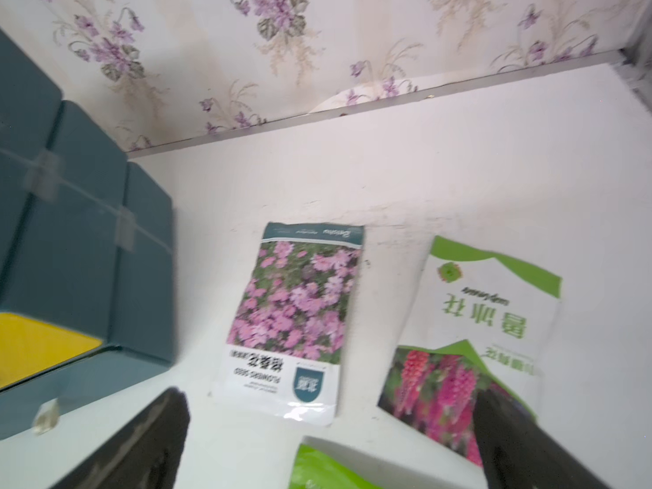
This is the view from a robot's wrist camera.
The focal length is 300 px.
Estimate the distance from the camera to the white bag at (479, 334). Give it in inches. 9.3 inches
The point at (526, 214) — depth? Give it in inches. 10.9 inches
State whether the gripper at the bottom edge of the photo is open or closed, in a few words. Open
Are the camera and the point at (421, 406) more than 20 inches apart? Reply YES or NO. NO
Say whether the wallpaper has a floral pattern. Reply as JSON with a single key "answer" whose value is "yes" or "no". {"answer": "yes"}
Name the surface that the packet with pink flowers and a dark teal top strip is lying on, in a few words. On a white tabletop
